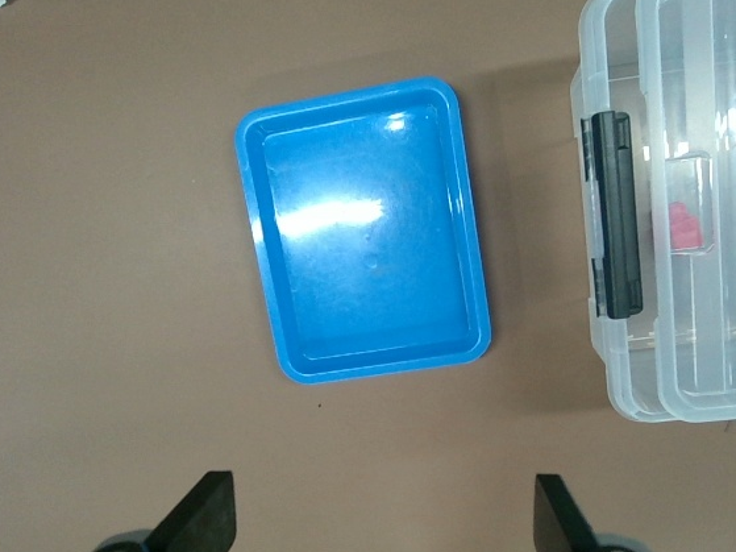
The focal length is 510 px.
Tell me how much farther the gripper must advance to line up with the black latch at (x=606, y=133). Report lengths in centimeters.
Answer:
28.4 cm
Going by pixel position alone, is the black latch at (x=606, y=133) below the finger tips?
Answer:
no
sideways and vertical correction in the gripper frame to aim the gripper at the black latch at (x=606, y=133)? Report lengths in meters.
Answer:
right: 0.171 m, up: 0.189 m
